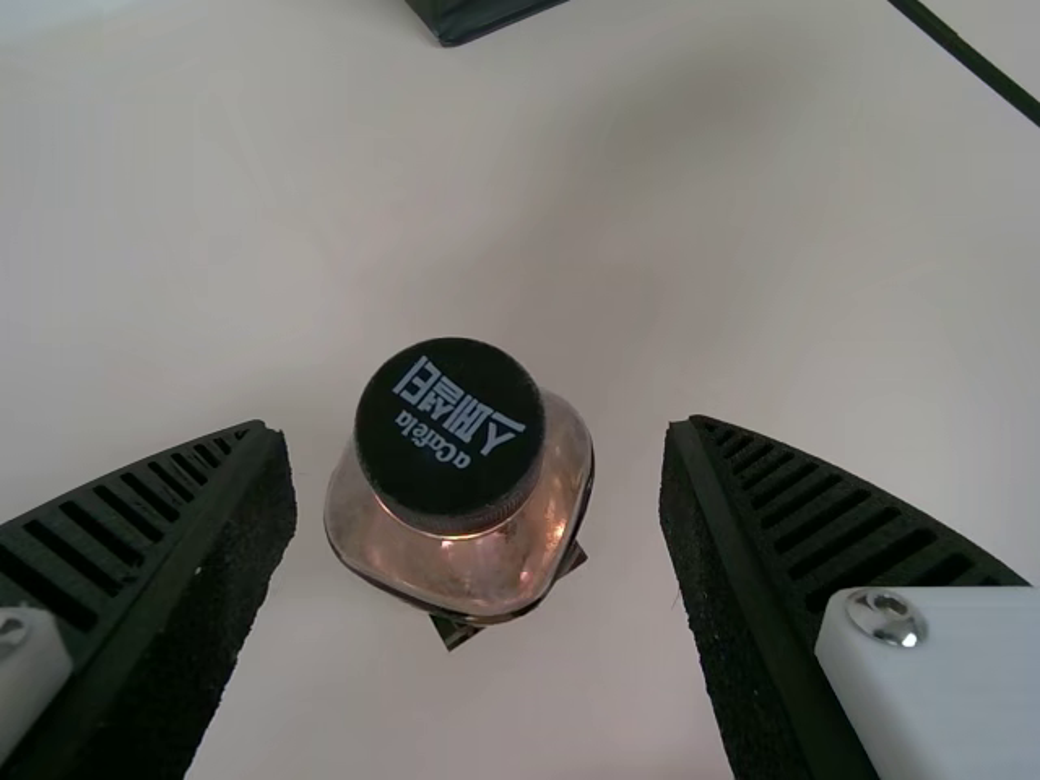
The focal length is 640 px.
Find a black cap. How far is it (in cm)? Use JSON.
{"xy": [449, 423], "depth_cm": 12.3}
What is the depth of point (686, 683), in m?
0.265
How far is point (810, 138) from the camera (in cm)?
37.6
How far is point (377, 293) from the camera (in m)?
0.325
